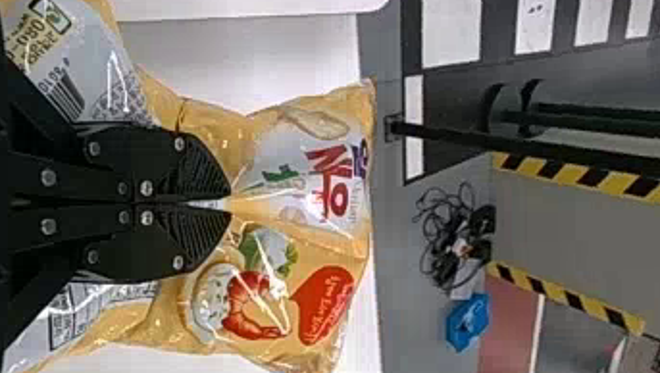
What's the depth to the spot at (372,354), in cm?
It's about 62.2 centimeters away.
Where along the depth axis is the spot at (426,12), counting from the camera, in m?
I'd say 1.561 meters.
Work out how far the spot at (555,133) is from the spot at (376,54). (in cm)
I'd say 155.3 centimeters.
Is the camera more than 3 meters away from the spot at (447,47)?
no
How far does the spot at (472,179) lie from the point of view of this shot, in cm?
202.9 centimeters or so.
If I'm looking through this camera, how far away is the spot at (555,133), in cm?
Depth: 242.8 centimeters.
